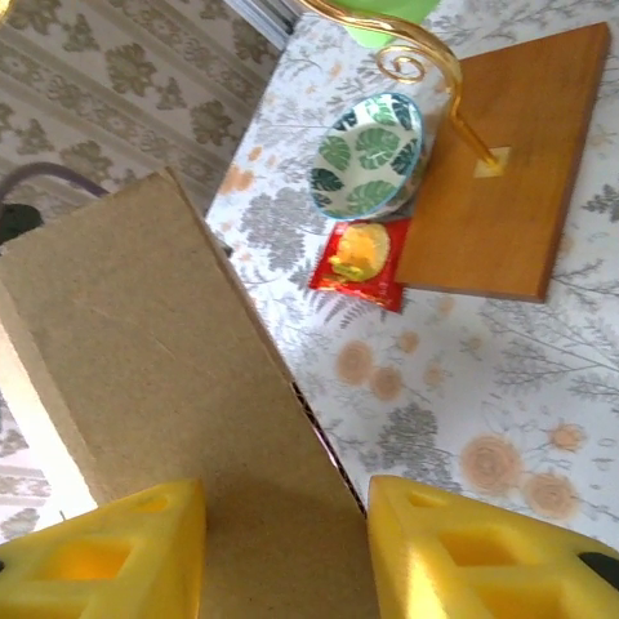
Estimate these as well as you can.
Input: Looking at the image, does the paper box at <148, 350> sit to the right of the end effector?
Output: no
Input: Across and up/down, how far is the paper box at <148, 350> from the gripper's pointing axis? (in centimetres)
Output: 2.6 to the left, then 2.4 up
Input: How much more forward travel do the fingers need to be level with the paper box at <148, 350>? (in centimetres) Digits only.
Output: 1.4
